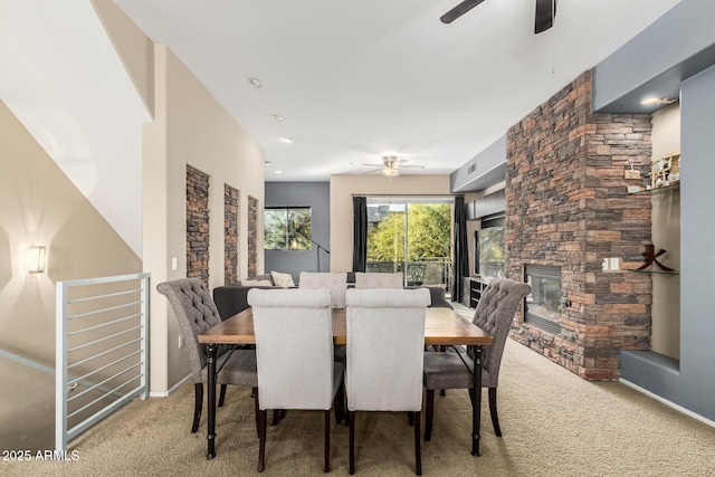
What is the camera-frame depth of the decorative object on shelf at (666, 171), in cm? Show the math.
Edge pixels: (679, 153), (651, 189)
True size across the line of sight: about 38.9 cm
Size in the image = sqrt((679 - 651)^2 + (189 - 153)^2) = 46 px
Focal length: about 370 px
Depth = focal length * true size / size in the image = 370 * 38.9 / 46 = 312.9 cm
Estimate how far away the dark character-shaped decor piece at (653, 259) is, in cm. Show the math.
Edge pixels: (636, 269), (674, 269)
True size across the line of sight: about 33.4 cm
Size in the image = 674 - 636 = 38 px
Depth = focal length * true size / size in the image = 370 * 33.4 / 38 = 325.2 cm
